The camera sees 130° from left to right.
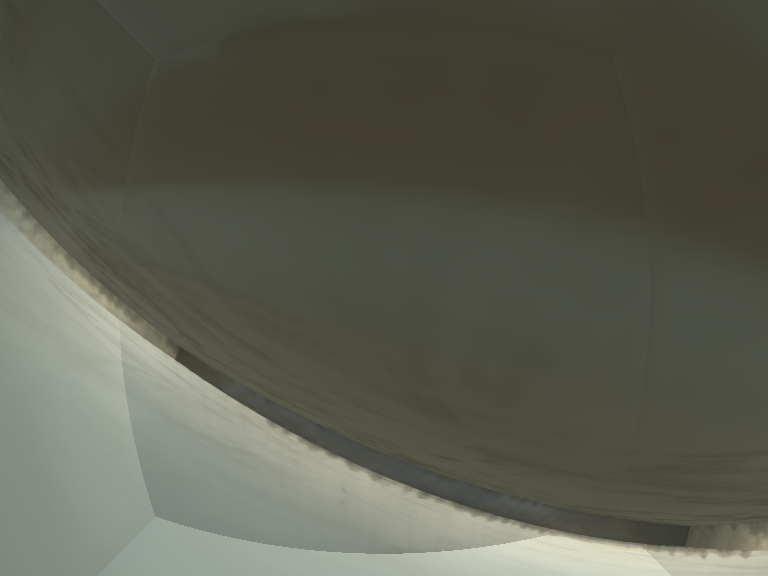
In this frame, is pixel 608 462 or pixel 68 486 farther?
pixel 608 462

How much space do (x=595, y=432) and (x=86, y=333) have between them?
74.5 cm

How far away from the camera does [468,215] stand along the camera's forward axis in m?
0.118

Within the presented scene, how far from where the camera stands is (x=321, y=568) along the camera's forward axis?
0.457 ft

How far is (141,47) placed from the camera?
96mm

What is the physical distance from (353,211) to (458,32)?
0.293ft

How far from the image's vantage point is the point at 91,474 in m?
0.091

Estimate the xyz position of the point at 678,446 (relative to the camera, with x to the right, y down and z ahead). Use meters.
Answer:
(0.280, 0.151, 0.210)

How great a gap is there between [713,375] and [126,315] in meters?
3.669

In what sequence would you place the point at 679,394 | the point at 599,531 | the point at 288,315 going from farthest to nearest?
the point at 599,531, the point at 288,315, the point at 679,394

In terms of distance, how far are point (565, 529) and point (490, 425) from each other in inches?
85.62

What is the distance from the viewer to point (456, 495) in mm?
1950

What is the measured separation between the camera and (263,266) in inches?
9.36

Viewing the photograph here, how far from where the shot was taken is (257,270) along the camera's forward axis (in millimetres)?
250

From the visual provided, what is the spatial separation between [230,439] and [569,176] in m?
0.537

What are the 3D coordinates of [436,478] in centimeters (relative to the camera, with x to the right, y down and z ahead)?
(36.1, 130.8, 205.3)

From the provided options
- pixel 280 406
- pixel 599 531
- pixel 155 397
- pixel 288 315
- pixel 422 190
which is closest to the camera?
pixel 422 190

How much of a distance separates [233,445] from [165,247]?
28.6 centimetres

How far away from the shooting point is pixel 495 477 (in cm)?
95.1

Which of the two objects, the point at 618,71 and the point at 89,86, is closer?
the point at 618,71

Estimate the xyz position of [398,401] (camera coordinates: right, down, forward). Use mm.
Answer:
(19, 151, 434)

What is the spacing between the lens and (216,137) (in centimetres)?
13.5

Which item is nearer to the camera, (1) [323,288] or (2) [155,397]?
(1) [323,288]
